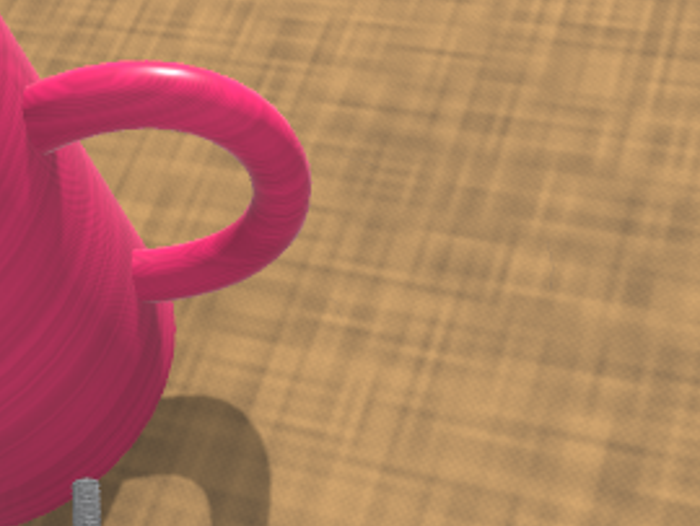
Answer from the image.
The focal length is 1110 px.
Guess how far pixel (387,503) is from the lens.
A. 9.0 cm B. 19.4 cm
B
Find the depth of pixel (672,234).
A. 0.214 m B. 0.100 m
A
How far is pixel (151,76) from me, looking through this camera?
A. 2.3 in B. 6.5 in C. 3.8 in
B
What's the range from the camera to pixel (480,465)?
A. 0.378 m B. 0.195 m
B
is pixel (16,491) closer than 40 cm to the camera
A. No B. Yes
B
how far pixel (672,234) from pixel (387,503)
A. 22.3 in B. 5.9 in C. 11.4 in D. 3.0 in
D
